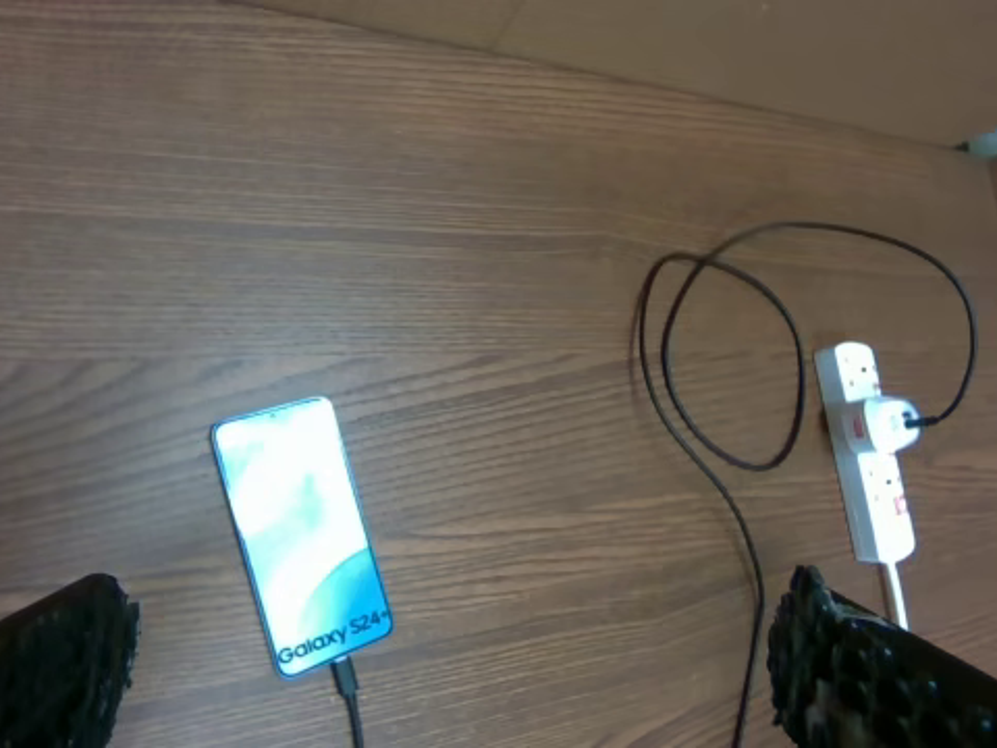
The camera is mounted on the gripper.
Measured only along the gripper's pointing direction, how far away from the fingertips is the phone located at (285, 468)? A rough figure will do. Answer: 0.28 metres.
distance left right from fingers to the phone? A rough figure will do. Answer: 0.11 metres left.
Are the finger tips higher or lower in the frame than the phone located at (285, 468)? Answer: Lower.
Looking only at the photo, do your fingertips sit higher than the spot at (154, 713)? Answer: Yes.
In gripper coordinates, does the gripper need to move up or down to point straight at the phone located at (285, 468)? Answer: Down.
